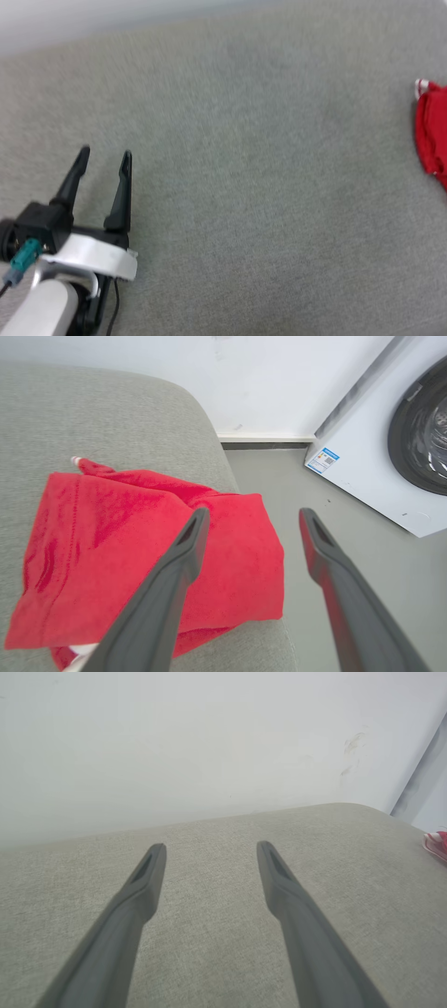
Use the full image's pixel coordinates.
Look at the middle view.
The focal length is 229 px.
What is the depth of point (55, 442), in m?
0.224
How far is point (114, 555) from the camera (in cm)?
17.1
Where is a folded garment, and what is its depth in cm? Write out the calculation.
Pixel: (140, 555)
Endpoints: (25, 552), (282, 608)
Apparent span = sqrt((282 - 25)**2 + (608 - 552)**2) = 263 px
True span ~ 21.2 cm
Depth = focal length * true span / apparent span = 229 * 21.2 / 263 = 18.5 cm
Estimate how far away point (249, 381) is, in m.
0.620
